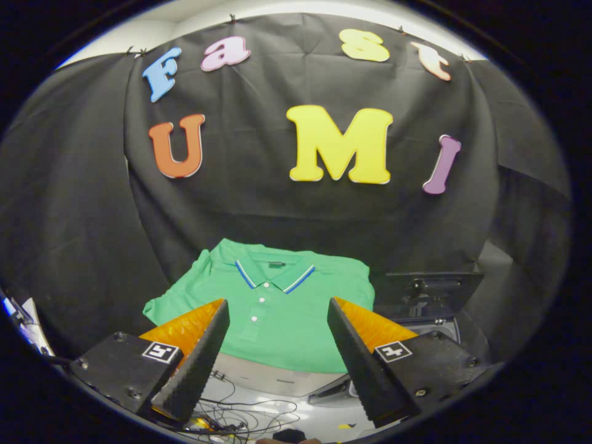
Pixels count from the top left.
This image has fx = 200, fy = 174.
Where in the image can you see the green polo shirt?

<275, 308>

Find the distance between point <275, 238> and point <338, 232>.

11.2 inches

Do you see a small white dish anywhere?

No

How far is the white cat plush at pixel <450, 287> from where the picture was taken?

This photo doesn't show any white cat plush.

